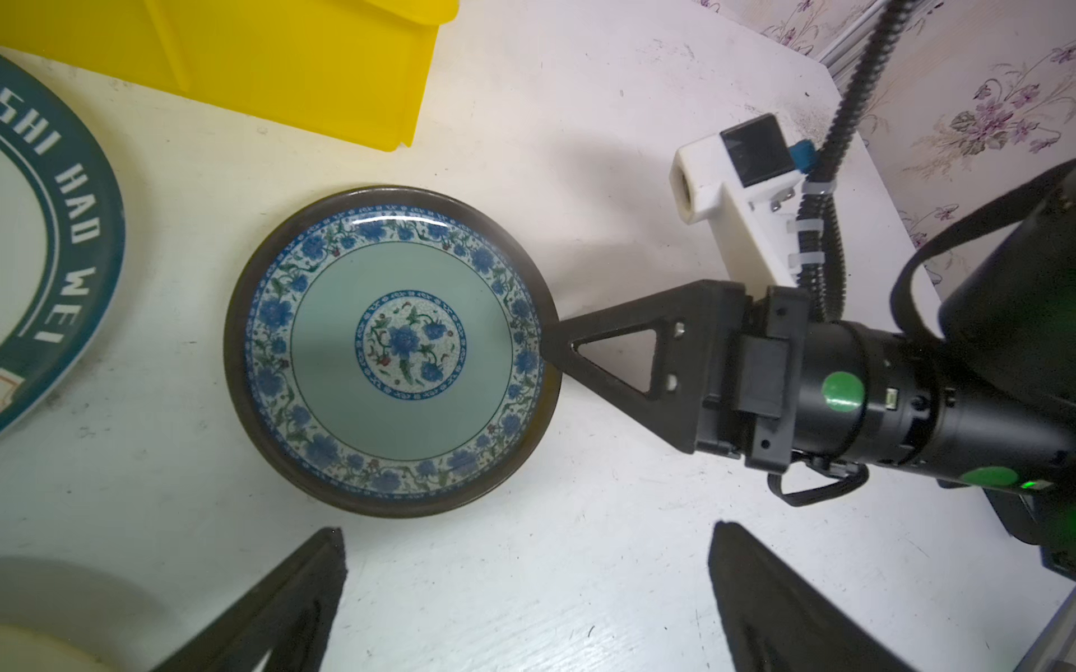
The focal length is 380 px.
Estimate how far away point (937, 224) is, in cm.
56.3
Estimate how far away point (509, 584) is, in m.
0.176
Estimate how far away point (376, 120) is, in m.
0.198
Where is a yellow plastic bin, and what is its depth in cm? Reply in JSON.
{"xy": [323, 66], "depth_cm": 16.9}
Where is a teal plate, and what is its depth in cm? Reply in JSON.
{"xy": [394, 386], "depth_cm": 18.0}
